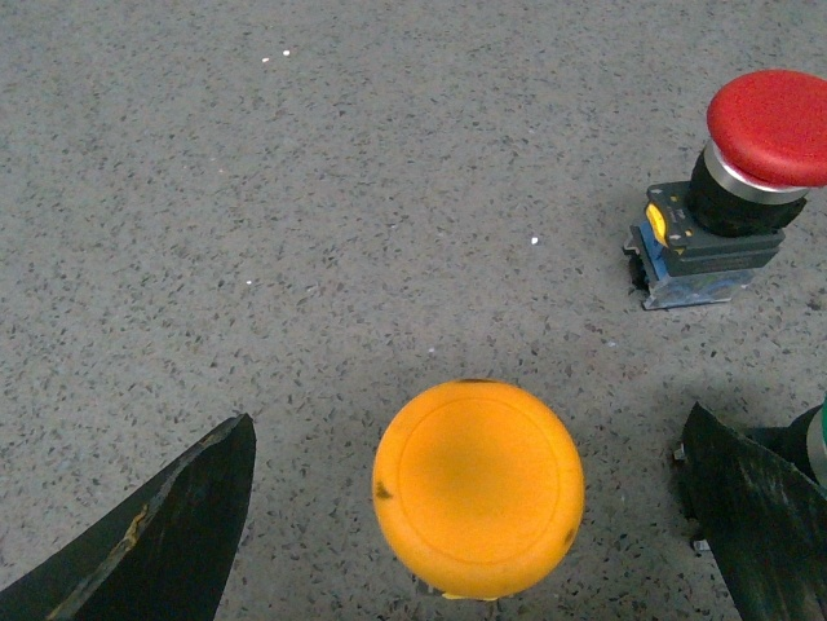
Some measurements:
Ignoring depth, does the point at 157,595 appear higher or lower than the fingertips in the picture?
Lower.
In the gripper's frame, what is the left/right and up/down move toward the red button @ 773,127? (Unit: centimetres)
Right: 8.1 centimetres, up: 4.4 centimetres.
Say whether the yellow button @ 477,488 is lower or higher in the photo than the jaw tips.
Lower.
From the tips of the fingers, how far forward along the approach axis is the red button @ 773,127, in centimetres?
About 5.7 centimetres.
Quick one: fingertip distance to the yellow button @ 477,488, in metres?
About 0.018 metres.
